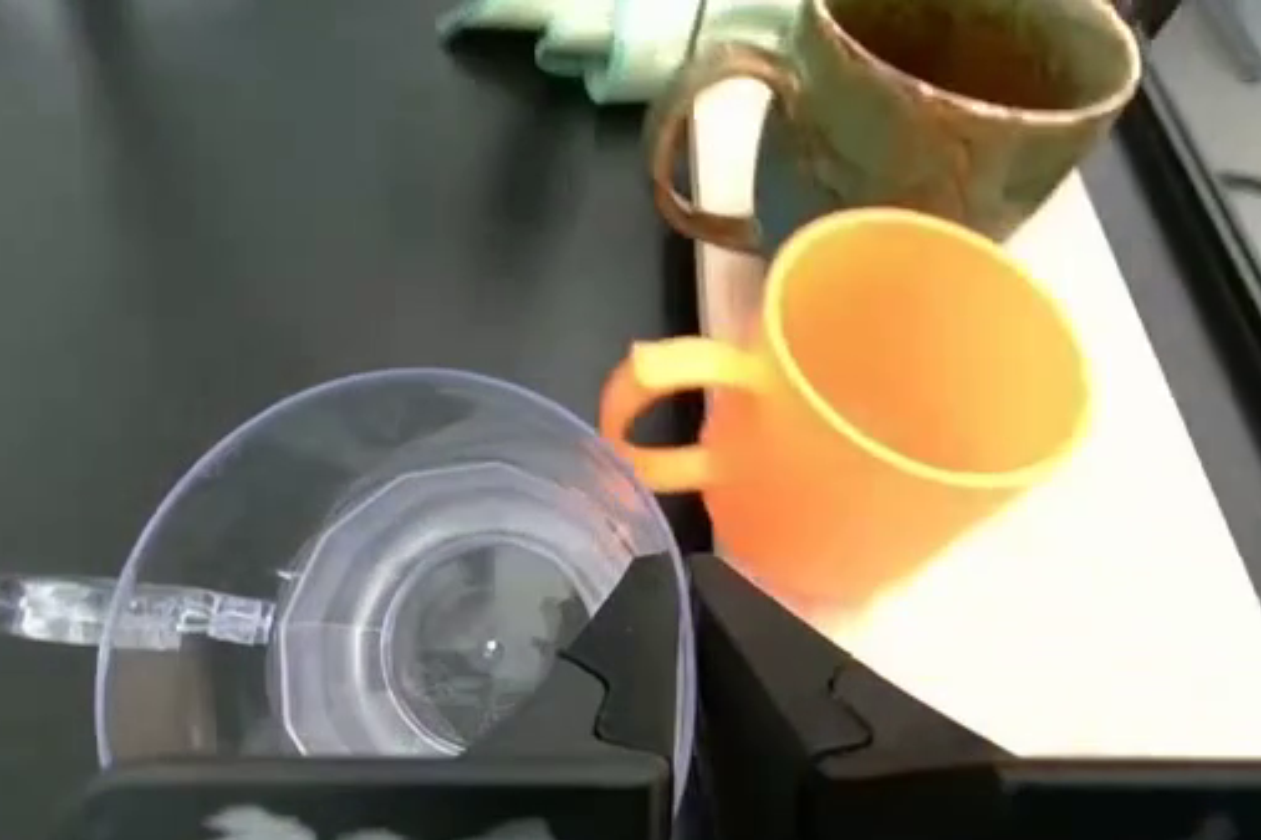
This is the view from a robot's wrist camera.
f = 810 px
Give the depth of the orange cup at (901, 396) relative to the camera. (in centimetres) roughly 25.6 cm
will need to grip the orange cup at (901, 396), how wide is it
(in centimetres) roughly 10.9 cm
